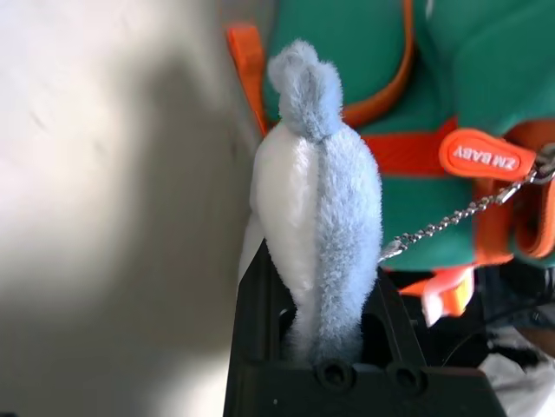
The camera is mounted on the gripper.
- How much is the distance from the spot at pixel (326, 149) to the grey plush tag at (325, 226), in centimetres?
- 1.7 cm.
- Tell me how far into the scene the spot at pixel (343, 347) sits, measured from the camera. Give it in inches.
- 3.3 in.
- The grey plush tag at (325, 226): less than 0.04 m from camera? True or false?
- False.
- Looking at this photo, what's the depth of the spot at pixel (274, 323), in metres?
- 0.079 m.
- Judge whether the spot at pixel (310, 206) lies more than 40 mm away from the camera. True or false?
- True.
